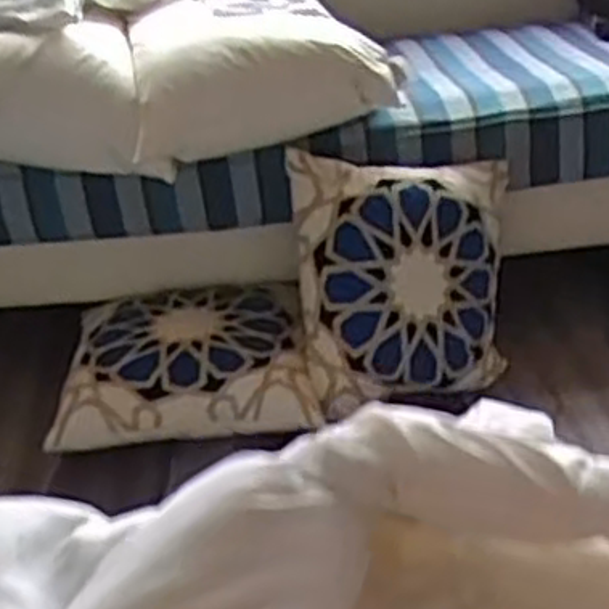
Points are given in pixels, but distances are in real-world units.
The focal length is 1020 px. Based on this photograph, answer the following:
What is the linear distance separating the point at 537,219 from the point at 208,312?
22.16 inches

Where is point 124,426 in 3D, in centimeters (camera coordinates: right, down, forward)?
(-26.4, 18.0, 150.8)

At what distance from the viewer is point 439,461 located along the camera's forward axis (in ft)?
1.548

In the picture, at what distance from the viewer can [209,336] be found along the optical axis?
157.5cm

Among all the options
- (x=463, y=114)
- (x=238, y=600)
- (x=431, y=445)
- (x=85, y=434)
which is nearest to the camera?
(x=238, y=600)

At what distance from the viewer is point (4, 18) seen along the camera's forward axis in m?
1.663

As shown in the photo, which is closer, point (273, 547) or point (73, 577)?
point (273, 547)

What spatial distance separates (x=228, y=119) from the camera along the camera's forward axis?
1.636m

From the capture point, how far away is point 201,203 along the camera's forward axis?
65.15 inches

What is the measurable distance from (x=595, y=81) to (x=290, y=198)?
0.558 meters

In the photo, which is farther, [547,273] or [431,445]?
[547,273]

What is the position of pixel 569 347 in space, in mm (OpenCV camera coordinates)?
(454, 74, 1731)

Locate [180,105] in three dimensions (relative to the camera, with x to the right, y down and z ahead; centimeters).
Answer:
(-19.3, -31.1, 162.7)

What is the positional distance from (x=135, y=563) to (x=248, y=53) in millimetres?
1282

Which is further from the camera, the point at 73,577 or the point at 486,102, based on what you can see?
the point at 486,102

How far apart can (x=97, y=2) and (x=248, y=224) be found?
49.2 cm

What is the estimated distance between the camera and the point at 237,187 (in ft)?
5.405

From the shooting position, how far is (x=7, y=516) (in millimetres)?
552

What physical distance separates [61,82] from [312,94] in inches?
14.93

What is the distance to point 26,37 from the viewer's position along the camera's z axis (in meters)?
1.607

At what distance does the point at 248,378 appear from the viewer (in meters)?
1.513

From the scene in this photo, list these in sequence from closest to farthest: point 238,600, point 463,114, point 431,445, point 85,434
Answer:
point 238,600, point 431,445, point 85,434, point 463,114

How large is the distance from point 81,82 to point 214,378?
0.498 m
